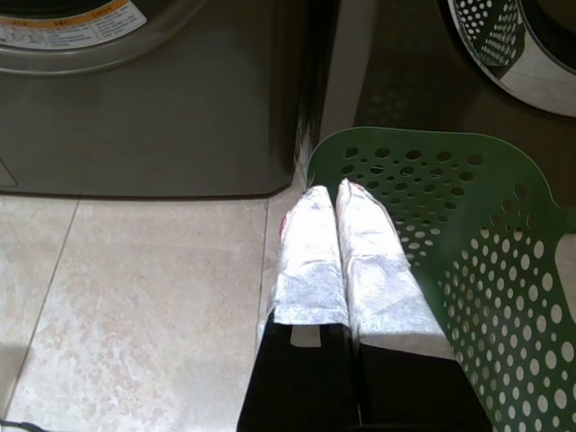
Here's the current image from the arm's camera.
Operator: Next, the distance between point (500, 186) and point (545, 333). [mm] A rough figure will do. Leave out the unit.
Robot: 181
Operator: From where the camera stands, is point (135, 262) or point (492, 215) closer?
Robot: point (492, 215)
Operator: Work out how far point (69, 241) is from the camera's viewpoint. [mm] A rough figure will do. Leave out the unit.
Robot: 780
Operator: Measure the straight-line distance from point (534, 383) to point (492, 215). [mm] A rough figure will do. Leave out the unit.
Robot: 208
Operator: From where the camera is, is point (545, 333) the more distant one compared to point (36, 229)?
Robot: Nope
Operator: Point (135, 262) to point (69, 241), how far (mm)? A rough figure will do. Leave out the unit.
Robot: 121
